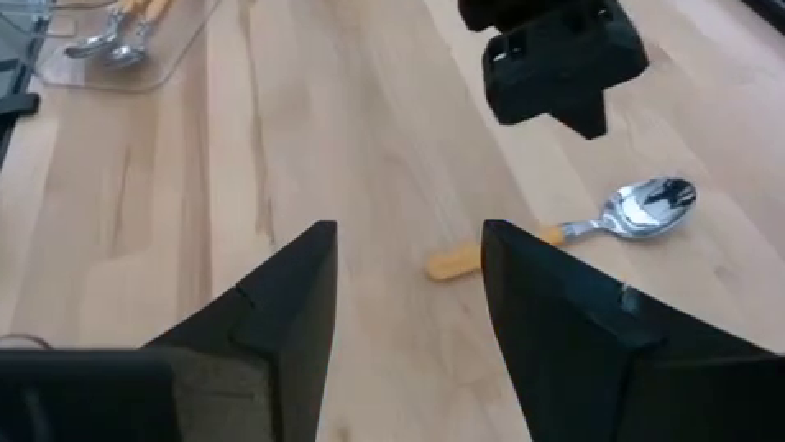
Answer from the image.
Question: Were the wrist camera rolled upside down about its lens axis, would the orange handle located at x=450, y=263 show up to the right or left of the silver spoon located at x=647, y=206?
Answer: right

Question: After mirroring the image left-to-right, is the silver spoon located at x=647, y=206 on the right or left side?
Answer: left

